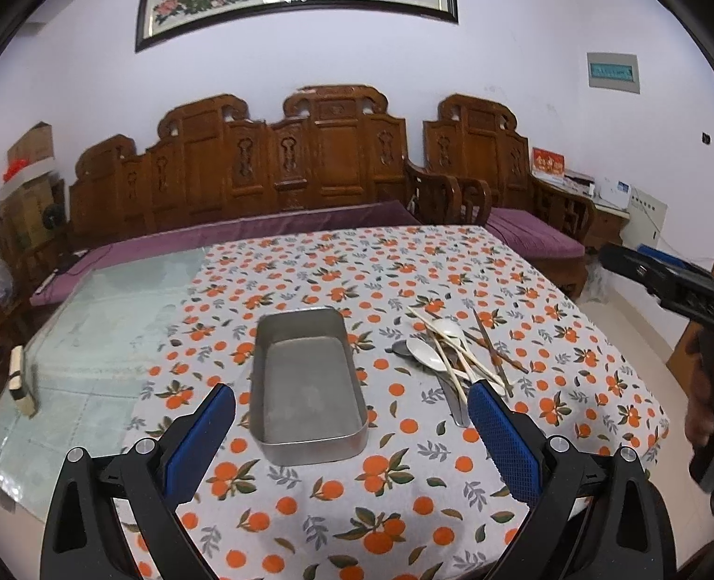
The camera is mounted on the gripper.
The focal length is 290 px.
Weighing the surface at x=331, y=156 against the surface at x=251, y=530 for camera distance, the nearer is the surface at x=251, y=530.
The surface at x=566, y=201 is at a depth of 117.2 centimeters.
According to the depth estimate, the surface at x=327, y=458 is 26.5 centimeters from the camera.
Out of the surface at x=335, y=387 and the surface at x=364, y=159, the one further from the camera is the surface at x=364, y=159.
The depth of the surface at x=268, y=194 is 133.0 centimeters.
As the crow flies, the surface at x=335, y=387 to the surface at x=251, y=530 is 20.9 centimeters.
